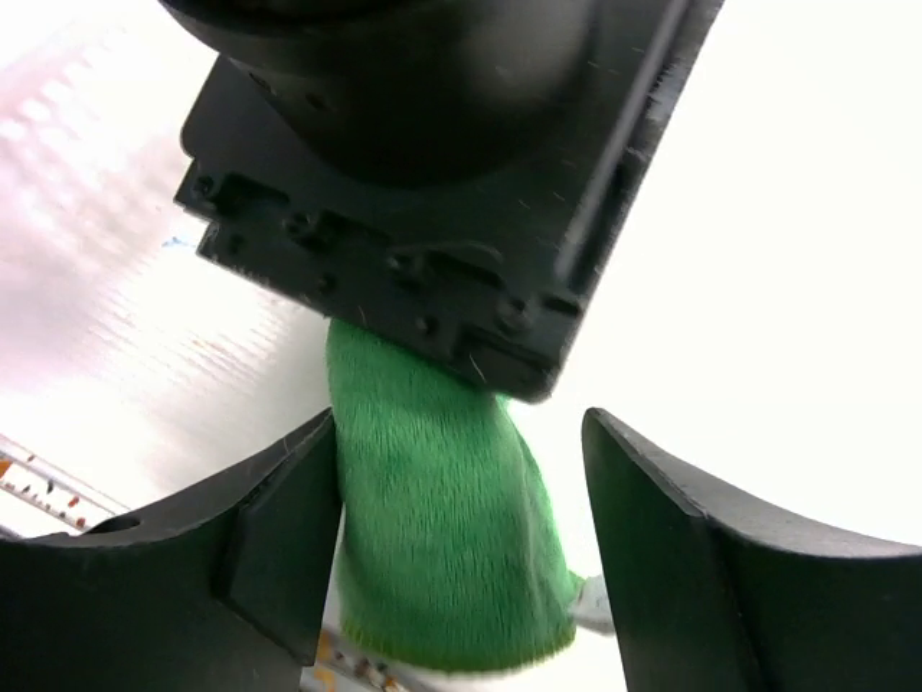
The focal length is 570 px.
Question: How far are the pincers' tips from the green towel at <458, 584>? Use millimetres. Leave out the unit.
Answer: 44

